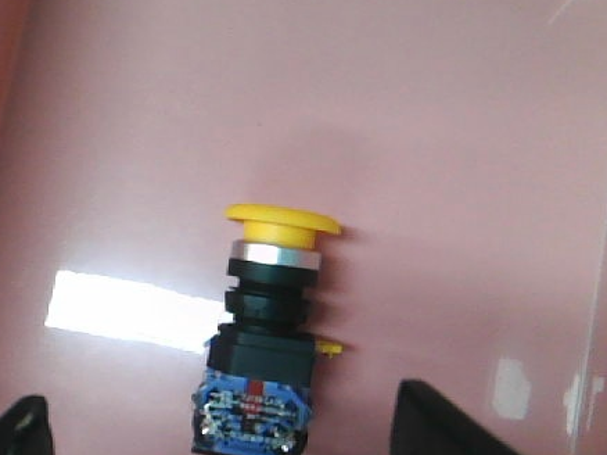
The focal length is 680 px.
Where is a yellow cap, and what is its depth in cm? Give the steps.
Pixel: (275, 225)
Opposite edges: (280, 246), (285, 207)
Apparent size = sqrt((285 - 280)**2 + (246 - 207)**2) = 39 px
True size ~ 1.2 cm
Depth = focal length * true size / apparent size = 680 * 1.2 / 39 = 20.9 cm
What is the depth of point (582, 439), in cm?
22.0
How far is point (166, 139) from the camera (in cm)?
25.1
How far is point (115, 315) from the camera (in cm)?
24.5
